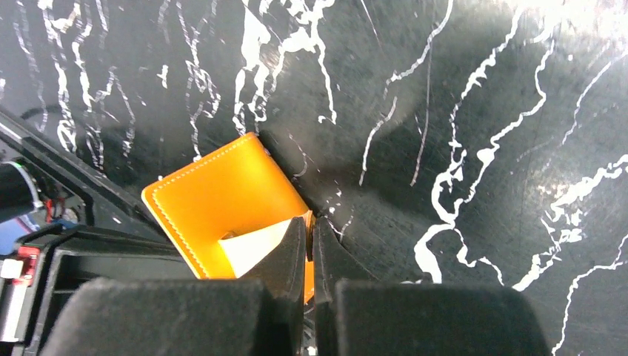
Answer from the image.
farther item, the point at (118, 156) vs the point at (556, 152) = the point at (118, 156)
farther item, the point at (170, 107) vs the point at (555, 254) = the point at (170, 107)
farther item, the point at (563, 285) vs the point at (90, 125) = the point at (90, 125)
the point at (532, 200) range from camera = 6.0 inches
